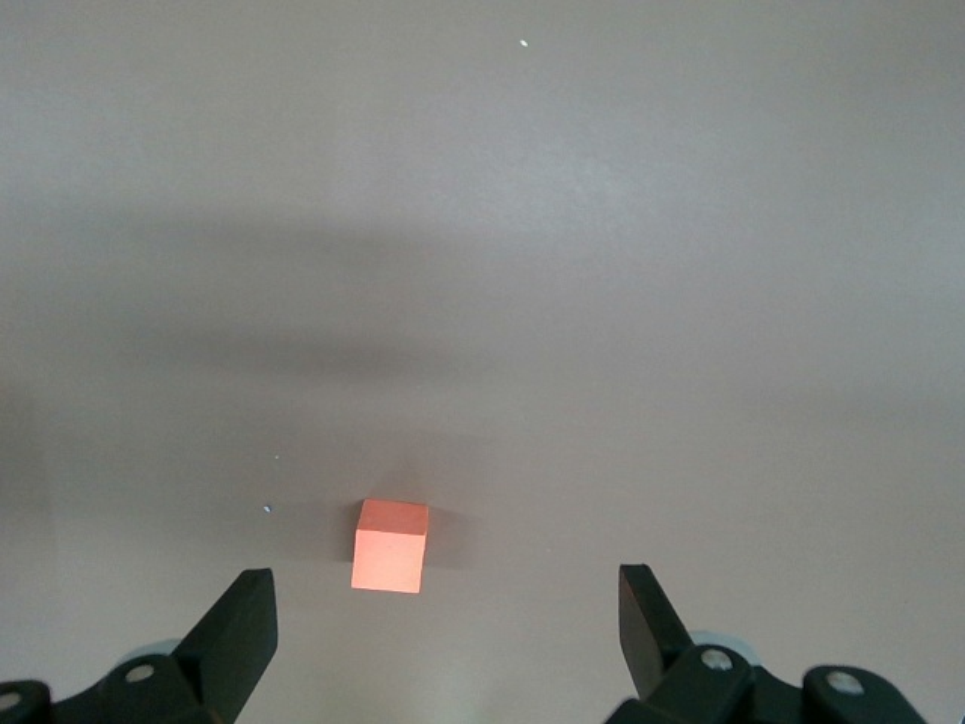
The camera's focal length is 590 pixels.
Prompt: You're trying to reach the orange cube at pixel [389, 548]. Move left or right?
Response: left

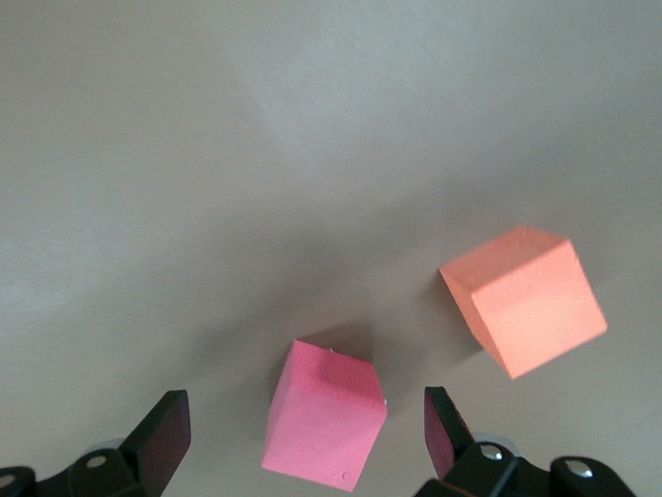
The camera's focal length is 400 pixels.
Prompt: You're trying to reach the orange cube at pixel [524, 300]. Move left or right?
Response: right

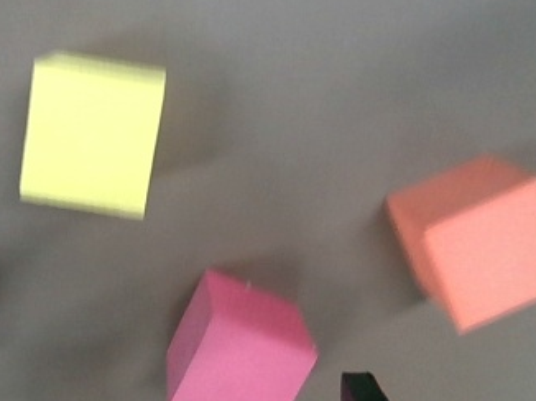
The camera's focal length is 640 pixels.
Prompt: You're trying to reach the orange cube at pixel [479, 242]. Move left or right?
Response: right

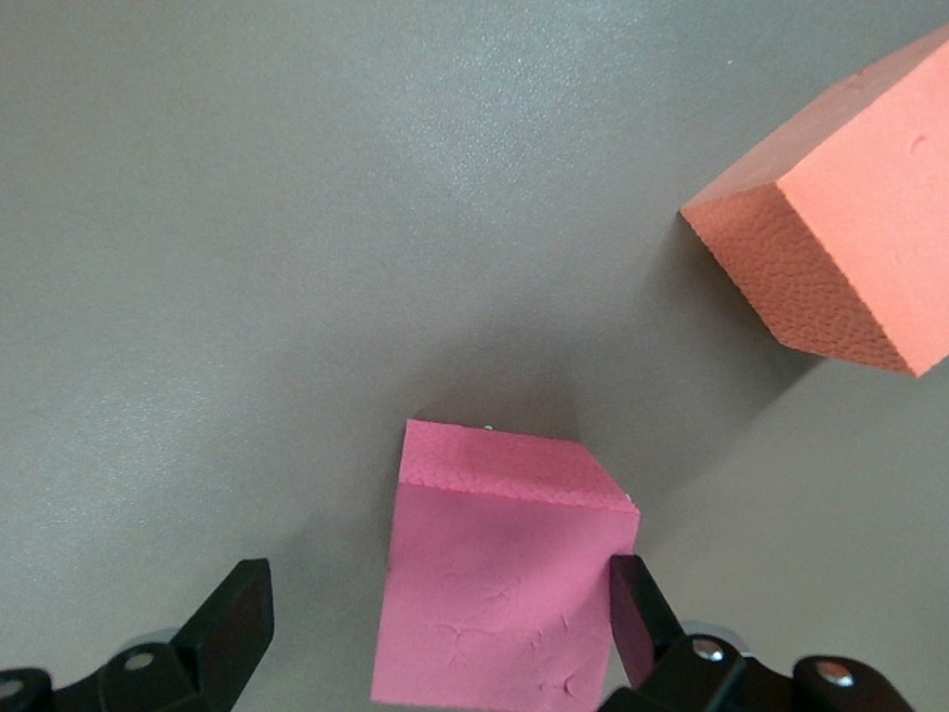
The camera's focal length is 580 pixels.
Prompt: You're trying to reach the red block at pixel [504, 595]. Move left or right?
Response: right

